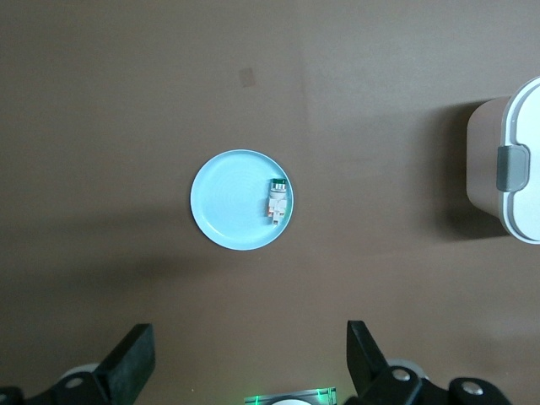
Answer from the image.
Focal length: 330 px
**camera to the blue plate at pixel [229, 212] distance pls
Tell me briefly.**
About 60.2cm.

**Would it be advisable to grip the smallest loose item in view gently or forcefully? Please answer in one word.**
Gently

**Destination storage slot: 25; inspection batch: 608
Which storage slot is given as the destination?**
The destination is storage slot 25.

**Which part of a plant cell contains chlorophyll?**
The chloroplasts

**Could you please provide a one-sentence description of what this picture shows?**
A light blue plate holding a small white-and-green component rests on a brown surface, with a white lidded box partly visible at the right and black gripper parts at the bottom edge.

